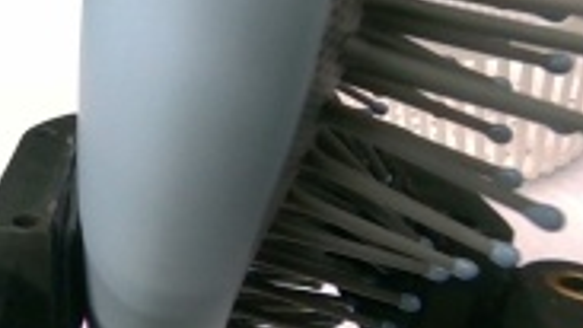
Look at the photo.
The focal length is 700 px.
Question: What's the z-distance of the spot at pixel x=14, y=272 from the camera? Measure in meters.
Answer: About 0.072 meters.

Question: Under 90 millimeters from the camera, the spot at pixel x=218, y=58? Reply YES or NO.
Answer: YES.

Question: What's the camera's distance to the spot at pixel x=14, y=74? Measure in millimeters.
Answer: About 444 millimeters.

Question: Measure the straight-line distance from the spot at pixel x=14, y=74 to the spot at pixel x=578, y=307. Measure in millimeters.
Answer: About 434 millimeters.

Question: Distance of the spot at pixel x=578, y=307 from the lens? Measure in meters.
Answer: About 0.074 meters.

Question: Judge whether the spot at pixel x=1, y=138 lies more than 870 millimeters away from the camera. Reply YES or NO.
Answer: NO.

